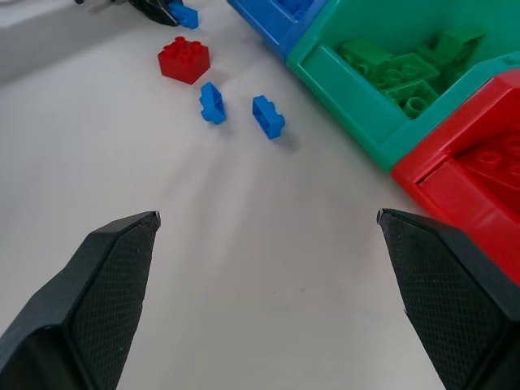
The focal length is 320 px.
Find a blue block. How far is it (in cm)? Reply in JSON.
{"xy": [271, 122], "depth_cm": 21.9}
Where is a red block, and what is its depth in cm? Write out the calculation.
Location: (184, 58)
Opposite edges: (161, 51), (208, 68)
Size in pixels = √((208 - 161)² + (68 - 51)²) = 50 px
True size ≈ 4.0 cm
Distance from the camera = focal length · true size / size in pixels = 320 · 4.0 / 50 = 25.6 cm
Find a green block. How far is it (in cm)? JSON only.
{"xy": [372, 121], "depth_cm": 19.3}
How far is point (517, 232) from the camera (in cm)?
14.2
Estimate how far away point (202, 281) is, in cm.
16.5
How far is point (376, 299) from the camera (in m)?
0.159
